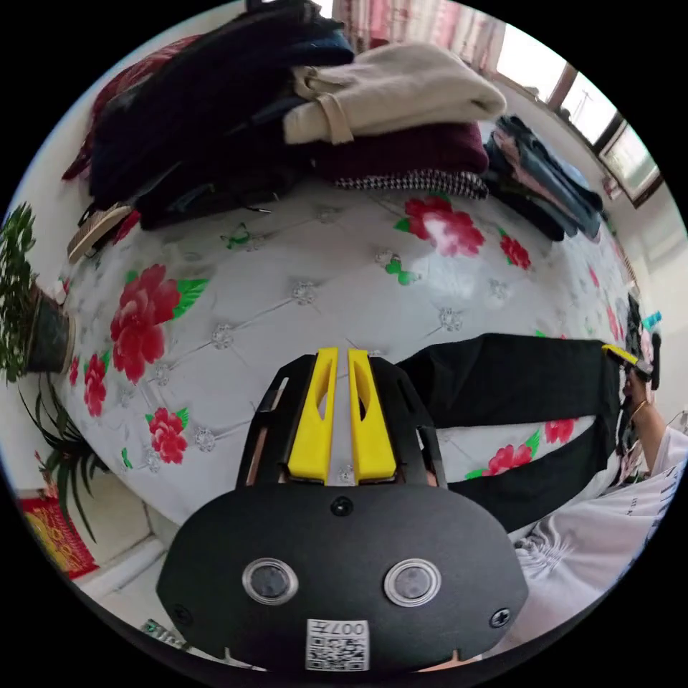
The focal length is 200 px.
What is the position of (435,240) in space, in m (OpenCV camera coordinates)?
(0.155, -0.189, 0.300)

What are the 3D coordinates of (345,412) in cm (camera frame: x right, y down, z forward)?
(0.0, 8.0, 25.2)

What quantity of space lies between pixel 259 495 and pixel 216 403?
251 millimetres

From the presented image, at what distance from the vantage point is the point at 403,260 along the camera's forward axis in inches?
11.39

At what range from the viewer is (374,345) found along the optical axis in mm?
265

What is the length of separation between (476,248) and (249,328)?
0.41 metres

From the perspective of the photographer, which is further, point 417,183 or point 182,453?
point 417,183

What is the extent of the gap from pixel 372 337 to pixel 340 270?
0.11 meters

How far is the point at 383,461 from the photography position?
0.209 ft

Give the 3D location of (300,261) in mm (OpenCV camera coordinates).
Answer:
(-67, -132, 282)

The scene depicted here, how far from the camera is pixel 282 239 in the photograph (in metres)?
0.29

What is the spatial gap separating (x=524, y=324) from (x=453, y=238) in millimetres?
206

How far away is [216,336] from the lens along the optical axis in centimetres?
25.8

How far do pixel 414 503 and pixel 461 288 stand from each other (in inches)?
12.80

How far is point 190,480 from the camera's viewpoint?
21.6 centimetres

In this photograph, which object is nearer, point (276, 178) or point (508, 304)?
point (276, 178)

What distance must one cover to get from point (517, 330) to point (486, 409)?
156mm

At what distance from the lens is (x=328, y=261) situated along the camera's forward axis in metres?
0.28

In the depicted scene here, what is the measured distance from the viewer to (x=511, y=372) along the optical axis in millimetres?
262

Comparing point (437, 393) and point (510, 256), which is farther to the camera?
point (510, 256)

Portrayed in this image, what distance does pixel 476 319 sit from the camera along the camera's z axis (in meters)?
0.28
